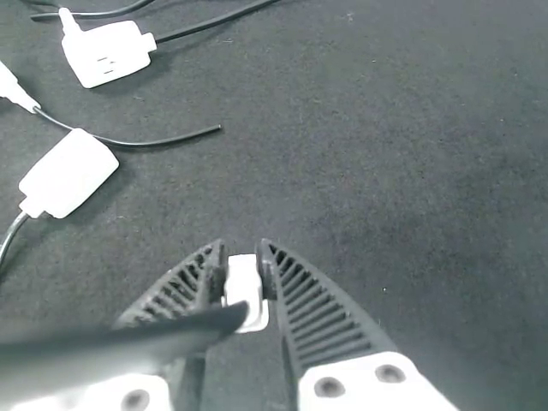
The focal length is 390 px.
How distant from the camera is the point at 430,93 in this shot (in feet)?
0.809

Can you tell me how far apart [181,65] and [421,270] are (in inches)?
7.96

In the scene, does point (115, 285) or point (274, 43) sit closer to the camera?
point (115, 285)

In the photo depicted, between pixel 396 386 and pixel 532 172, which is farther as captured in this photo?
pixel 532 172

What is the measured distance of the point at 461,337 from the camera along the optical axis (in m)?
0.190

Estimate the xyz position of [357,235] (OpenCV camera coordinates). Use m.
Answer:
(0.049, 0.020, 0.214)

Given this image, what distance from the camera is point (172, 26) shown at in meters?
0.285

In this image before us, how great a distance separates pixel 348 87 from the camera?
25.3 cm

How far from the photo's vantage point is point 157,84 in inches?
10.45

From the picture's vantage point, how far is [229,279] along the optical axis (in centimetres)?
12.5

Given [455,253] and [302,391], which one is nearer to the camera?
[302,391]

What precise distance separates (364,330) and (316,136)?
165mm

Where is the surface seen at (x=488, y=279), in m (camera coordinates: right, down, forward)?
(0.112, 0.041, 0.200)

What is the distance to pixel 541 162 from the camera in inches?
8.78

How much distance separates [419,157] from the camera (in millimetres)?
230

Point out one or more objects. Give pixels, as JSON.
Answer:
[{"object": "blurred black lead", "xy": [129, 341]}]

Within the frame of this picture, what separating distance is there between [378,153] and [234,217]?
0.094 metres

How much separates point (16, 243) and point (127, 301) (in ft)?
0.257
